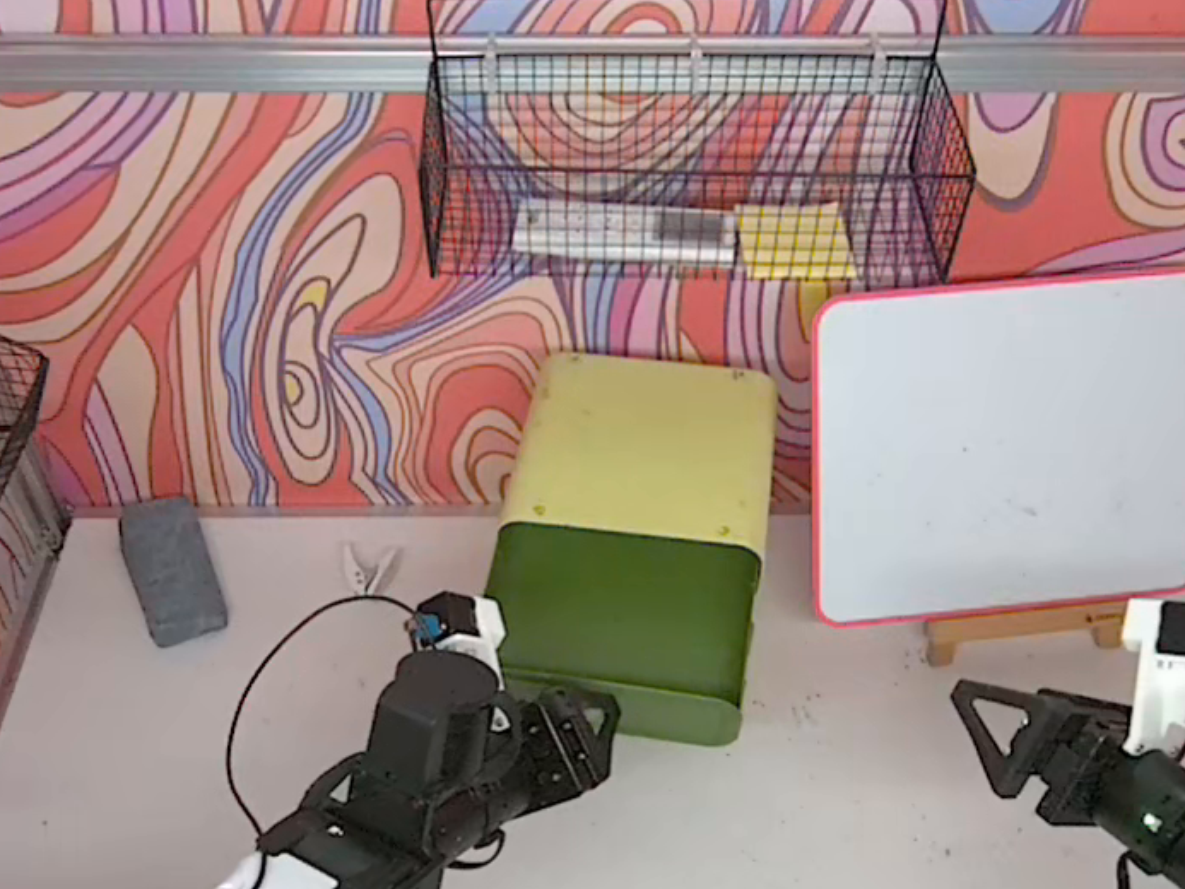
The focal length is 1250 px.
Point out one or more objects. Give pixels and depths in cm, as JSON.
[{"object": "grey felt eraser block", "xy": [165, 542], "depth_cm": 116.6}, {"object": "yellow pink drawer cabinet", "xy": [619, 441], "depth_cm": 97.3}, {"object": "pink framed whiteboard", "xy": [1004, 445], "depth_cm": 102.7}, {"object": "white plastic clip", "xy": [363, 583], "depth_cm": 114.4}]
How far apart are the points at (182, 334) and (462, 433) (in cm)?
26.5
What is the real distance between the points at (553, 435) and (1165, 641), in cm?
47.2
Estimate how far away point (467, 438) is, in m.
1.20
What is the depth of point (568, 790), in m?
0.76
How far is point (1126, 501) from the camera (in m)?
1.06
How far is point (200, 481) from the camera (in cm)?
123.2
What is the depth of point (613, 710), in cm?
84.3
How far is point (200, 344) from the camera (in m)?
1.11
